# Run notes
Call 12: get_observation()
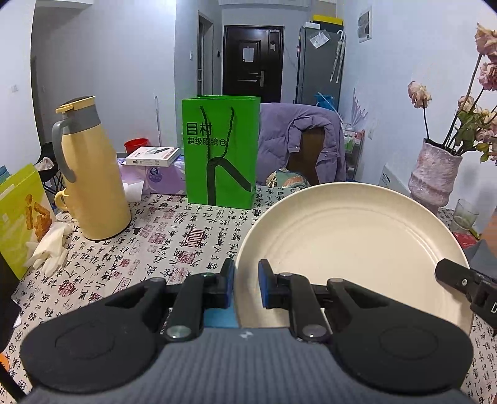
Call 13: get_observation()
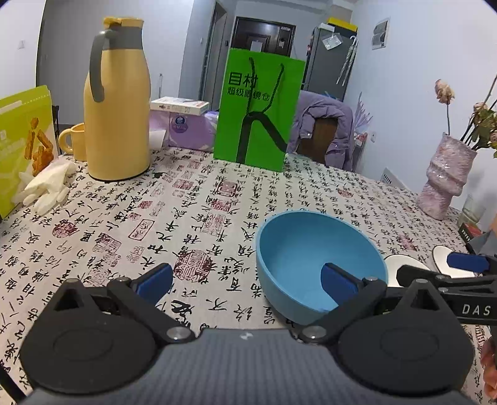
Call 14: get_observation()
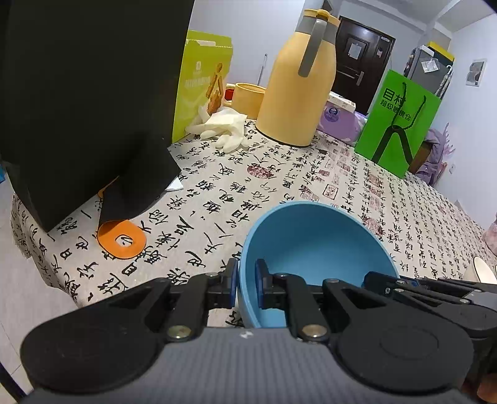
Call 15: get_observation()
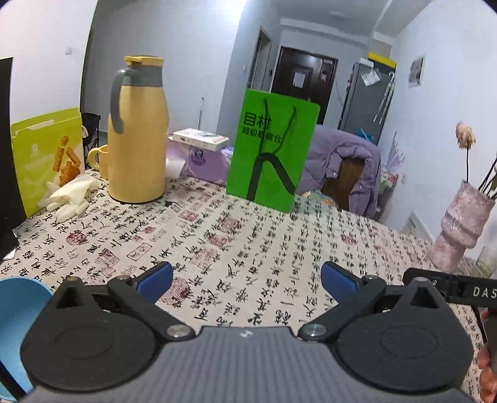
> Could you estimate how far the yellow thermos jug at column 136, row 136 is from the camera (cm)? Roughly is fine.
40 cm
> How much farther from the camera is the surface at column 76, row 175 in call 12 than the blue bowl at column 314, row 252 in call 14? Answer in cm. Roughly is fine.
15 cm
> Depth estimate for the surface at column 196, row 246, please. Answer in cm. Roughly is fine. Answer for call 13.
30 cm
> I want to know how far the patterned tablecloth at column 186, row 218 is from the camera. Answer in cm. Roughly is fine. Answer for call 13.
35 cm
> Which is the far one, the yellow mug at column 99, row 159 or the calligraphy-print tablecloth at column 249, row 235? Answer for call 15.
The yellow mug
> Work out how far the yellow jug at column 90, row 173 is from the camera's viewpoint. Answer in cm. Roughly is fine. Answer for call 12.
38 cm
